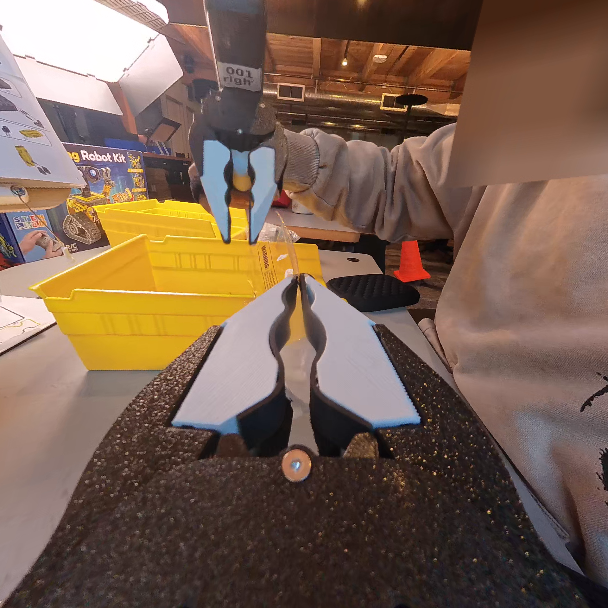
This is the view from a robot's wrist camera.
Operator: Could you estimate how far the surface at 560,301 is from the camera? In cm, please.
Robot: 20.7 centimeters.
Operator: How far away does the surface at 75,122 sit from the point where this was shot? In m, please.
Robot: 0.569 meters.
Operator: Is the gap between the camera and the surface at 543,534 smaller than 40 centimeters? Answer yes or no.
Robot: Yes.
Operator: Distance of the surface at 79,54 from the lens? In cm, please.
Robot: 52.0 centimeters.
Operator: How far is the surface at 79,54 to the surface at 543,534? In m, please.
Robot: 0.977 meters.
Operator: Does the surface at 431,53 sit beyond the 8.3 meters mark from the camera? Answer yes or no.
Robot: No.
